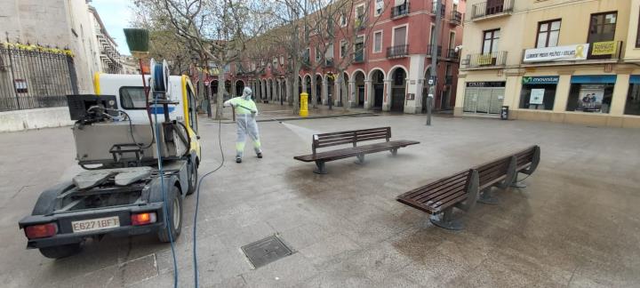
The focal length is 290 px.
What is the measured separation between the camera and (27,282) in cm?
253

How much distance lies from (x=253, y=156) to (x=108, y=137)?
3.79 m

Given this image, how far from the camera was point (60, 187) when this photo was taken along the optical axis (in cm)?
280

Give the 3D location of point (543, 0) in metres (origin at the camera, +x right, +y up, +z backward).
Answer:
(12.43, 7.98, -16.08)

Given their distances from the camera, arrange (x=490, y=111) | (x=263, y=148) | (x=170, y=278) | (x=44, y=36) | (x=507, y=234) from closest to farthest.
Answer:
(x=170, y=278)
(x=507, y=234)
(x=263, y=148)
(x=44, y=36)
(x=490, y=111)

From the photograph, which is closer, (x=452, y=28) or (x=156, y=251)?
(x=156, y=251)

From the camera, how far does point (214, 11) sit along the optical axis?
16.0m

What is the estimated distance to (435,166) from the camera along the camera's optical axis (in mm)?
6344

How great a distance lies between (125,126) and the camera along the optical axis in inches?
138

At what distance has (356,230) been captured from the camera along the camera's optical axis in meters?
3.46

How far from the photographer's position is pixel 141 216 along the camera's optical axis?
2.63m

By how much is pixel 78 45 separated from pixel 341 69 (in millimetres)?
17594

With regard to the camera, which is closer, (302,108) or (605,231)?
(605,231)

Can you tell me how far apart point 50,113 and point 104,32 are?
176 ft

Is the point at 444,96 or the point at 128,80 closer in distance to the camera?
the point at 128,80

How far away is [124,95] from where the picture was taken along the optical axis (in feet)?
15.1

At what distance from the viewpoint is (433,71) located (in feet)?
46.1

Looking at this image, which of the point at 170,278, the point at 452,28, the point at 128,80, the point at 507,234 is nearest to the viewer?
the point at 170,278

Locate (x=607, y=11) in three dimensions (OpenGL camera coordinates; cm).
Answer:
(1408, 651, -1416)

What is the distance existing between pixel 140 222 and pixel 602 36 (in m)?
20.7

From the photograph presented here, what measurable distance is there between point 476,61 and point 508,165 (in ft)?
58.9

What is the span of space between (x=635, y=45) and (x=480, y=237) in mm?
16987

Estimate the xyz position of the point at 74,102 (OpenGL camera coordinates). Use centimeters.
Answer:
(-286, 48, -337)
